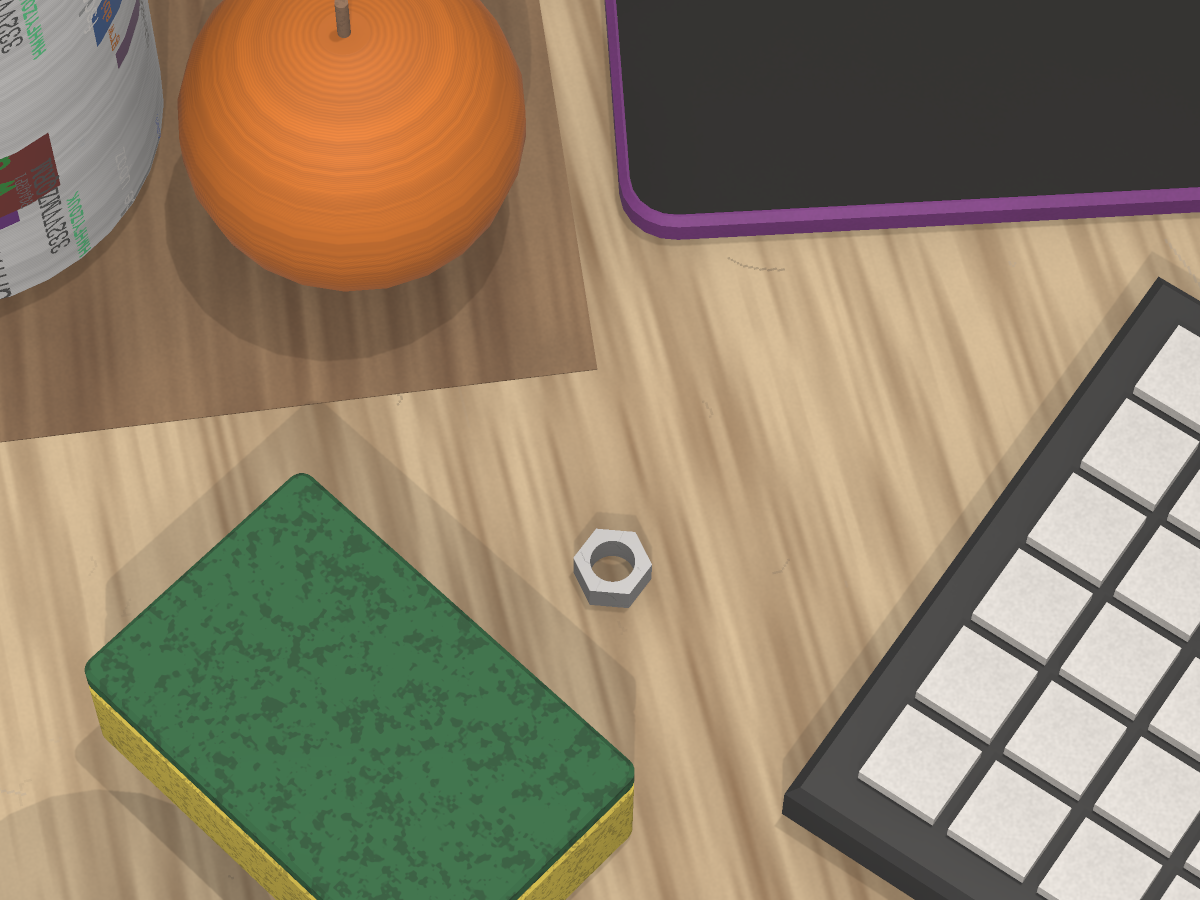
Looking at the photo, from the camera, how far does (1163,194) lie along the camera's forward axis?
2.522ft

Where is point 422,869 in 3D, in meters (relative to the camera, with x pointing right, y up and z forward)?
(-0.031, -0.073, 0.681)

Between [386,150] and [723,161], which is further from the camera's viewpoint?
[723,161]

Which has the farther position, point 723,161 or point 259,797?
point 723,161

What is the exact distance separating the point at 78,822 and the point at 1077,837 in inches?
7.14

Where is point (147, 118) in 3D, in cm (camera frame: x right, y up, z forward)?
(-8.8, 6.4, 76.0)

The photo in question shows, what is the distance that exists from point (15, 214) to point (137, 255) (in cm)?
4.0

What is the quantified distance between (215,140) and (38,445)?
0.235 feet

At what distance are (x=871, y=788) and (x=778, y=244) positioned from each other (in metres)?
0.121

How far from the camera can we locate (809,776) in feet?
2.322

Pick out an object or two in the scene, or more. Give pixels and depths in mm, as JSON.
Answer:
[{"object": "sponge", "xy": [355, 723], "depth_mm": 693}]

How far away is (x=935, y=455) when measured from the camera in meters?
0.752

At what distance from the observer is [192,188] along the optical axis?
0.776m

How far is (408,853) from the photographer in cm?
68.2

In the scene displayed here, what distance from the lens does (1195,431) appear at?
0.739 meters

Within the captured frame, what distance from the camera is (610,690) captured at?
73.0cm

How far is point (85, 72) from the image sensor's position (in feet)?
2.348
